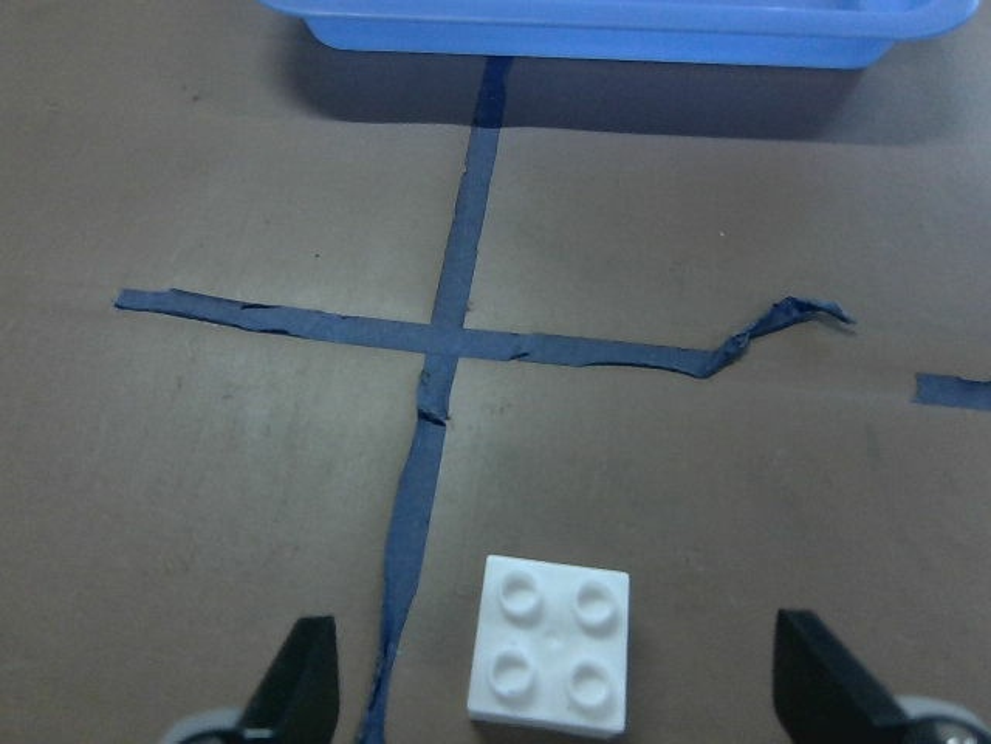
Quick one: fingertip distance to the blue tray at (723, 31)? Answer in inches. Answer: 8in.
